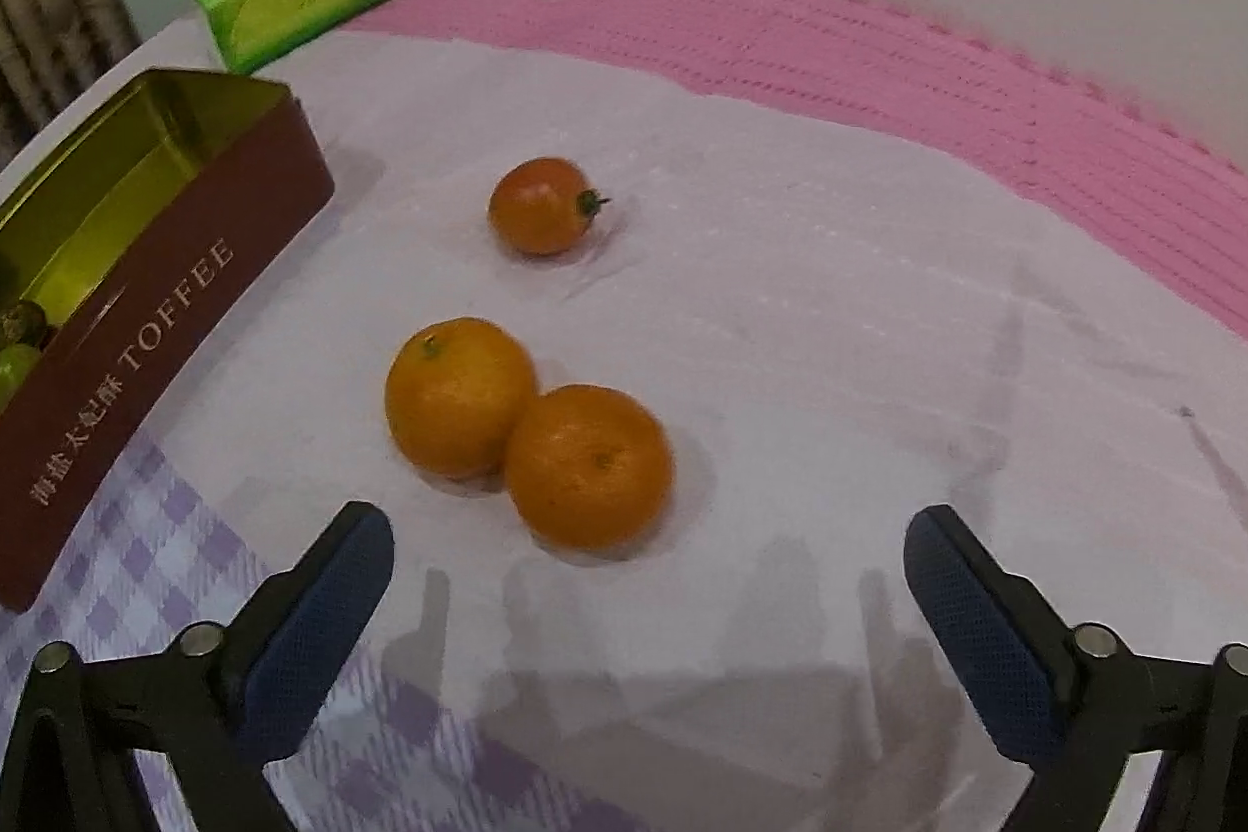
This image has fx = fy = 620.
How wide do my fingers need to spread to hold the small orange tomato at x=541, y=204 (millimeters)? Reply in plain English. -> The small orange tomato at x=541, y=204 has a width of 35 mm.
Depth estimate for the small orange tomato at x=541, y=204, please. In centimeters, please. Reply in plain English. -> The camera is separated from the small orange tomato at x=541, y=204 by 18.8 cm.
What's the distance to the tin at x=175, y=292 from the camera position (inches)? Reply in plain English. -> The tin at x=175, y=292 has a depth from the camera of 6.8 in.
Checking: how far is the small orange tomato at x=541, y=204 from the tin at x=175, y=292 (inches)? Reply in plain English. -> A string stretched from the small orange tomato at x=541, y=204 to the tin at x=175, y=292 would measure 5.4 in.
